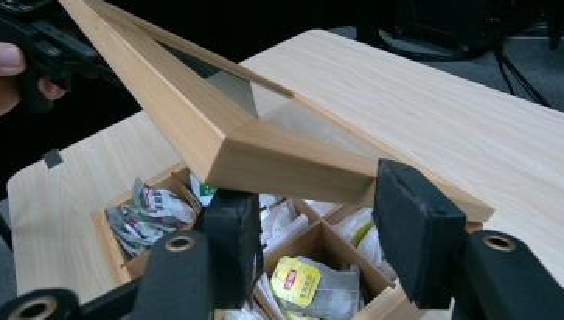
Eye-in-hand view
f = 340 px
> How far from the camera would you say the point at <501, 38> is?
That's 168.5 cm.
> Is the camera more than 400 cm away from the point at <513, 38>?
No.
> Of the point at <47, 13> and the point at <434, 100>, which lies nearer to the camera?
The point at <47, 13> is closer to the camera.
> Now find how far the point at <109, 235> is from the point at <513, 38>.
About 208.9 cm.
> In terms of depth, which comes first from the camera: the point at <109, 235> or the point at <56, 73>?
The closer one is the point at <56, 73>.
